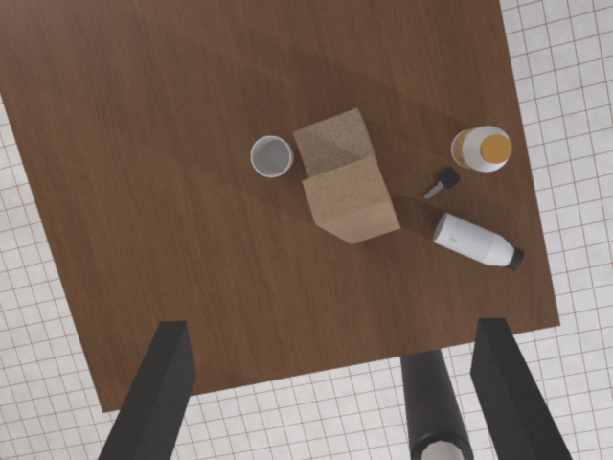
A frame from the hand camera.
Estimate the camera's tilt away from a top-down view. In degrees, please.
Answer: 12
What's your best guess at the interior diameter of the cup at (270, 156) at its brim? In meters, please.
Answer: 0.050
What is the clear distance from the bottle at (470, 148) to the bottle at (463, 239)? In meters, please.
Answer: 0.063
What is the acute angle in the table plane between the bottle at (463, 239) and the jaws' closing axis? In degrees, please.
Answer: 23
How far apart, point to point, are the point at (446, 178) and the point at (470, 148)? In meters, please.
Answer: 0.122
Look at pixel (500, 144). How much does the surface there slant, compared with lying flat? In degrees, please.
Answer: 0
